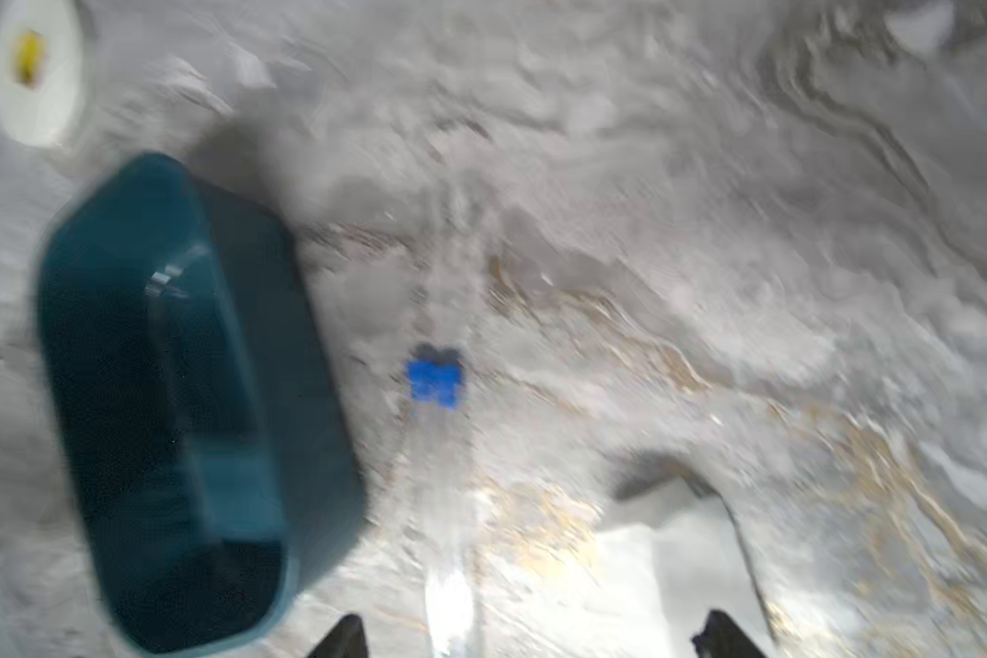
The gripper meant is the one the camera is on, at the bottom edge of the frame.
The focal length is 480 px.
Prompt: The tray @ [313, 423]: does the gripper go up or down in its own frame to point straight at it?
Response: down

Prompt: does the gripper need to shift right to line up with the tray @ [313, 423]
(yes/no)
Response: no

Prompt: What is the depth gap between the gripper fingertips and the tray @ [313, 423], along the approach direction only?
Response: 0.16 m

